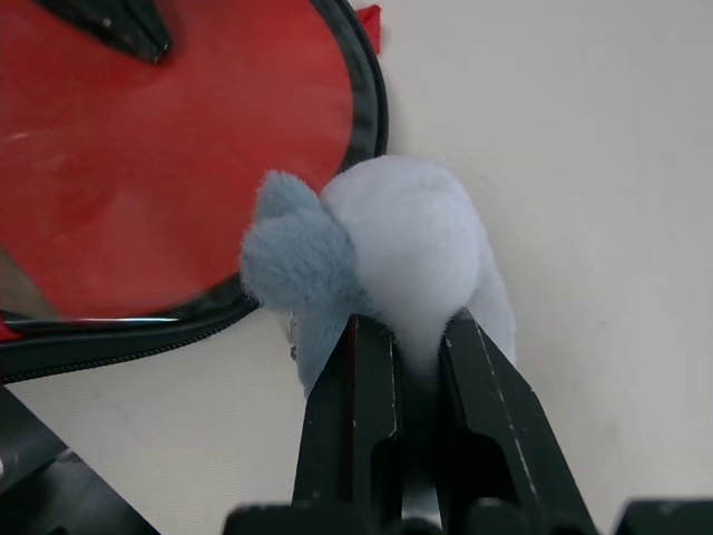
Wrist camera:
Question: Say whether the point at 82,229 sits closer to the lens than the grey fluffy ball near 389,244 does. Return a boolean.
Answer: False

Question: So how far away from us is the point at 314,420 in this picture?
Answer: ~6.4 cm.

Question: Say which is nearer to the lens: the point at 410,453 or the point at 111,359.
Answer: The point at 410,453.

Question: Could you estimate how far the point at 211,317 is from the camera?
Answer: ~15.0 cm.

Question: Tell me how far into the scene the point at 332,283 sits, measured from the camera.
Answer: ~7.9 cm.

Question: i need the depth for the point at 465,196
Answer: ~8.9 cm.

